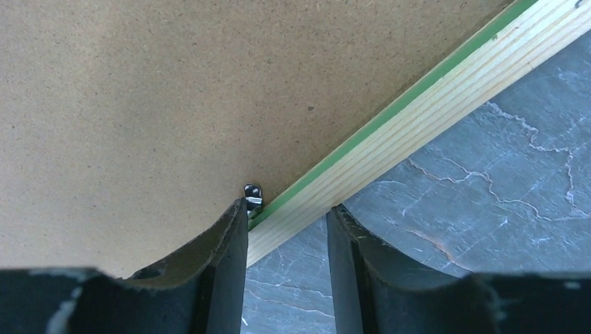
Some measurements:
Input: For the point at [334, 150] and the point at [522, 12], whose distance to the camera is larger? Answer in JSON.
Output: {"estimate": "point at [334, 150]"}
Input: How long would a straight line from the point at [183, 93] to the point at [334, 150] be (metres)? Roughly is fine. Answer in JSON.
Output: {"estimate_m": 0.06}
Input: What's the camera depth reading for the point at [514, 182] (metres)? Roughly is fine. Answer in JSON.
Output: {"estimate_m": 0.14}
